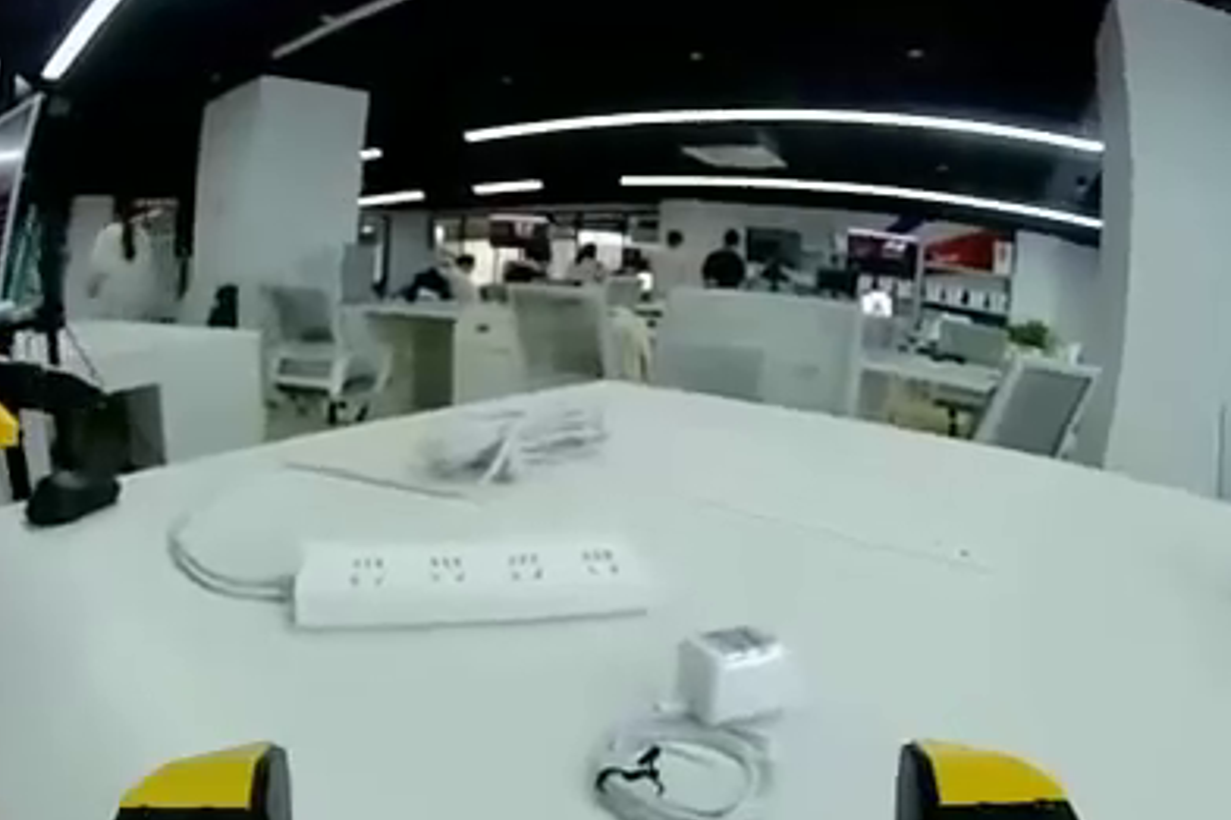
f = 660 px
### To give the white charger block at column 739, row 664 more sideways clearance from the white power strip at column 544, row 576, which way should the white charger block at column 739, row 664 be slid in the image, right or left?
right

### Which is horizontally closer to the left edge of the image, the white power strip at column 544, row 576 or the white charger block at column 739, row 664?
the white power strip

